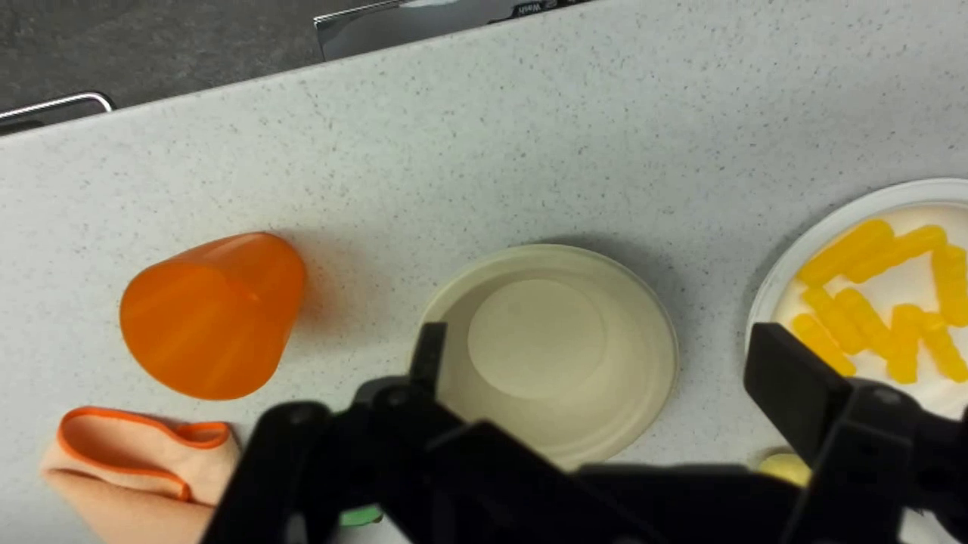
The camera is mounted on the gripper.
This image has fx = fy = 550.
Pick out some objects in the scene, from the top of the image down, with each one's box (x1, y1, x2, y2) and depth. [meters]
1. white plate: [746, 178, 968, 419]; 0.309 m
2. yellow object: [797, 219, 894, 286]; 0.315 m
3. yellow object: [845, 225, 947, 283]; 0.317 m
4. orange plastic cup: [119, 233, 306, 400]; 0.265 m
5. beige bowl: [423, 245, 678, 469]; 0.357 m
6. yellow food stick: [802, 287, 867, 355]; 0.338 m
7. yellow object: [834, 288, 898, 360]; 0.339 m
8. yellow object: [887, 304, 923, 384]; 0.336 m
9. yellow object: [922, 313, 968, 382]; 0.344 m
10. orange cloth: [41, 406, 240, 544]; 0.388 m

